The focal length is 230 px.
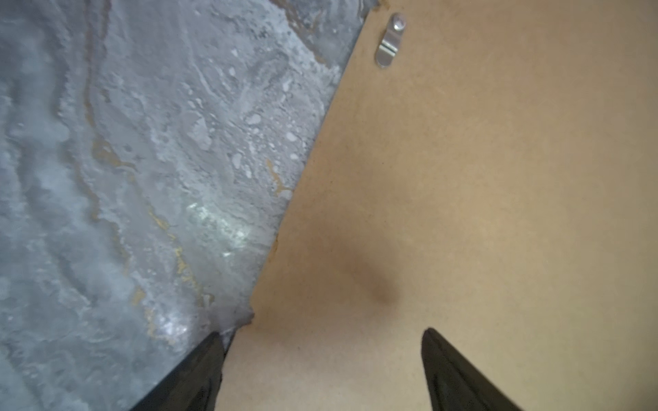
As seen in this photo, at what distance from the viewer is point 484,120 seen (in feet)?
0.362

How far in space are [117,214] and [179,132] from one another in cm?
3.7

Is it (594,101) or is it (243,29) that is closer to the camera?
(243,29)

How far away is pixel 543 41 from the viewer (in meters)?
0.111

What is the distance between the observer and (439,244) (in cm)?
11.2

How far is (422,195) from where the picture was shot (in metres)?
0.109

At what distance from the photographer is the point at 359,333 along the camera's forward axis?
109 millimetres

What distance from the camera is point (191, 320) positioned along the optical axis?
0.095m

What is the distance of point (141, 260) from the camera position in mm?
90

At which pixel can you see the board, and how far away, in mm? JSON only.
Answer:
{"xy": [463, 195], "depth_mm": 112}

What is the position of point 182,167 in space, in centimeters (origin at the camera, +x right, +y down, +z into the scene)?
(-5.5, -1.6, 9.0)

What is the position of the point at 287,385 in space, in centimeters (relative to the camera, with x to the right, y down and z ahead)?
(-1.6, 7.4, 10.4)

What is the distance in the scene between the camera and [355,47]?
3.88 inches

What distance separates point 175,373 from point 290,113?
0.312 ft

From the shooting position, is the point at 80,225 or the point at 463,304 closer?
the point at 80,225

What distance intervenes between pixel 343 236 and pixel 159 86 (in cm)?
9.1
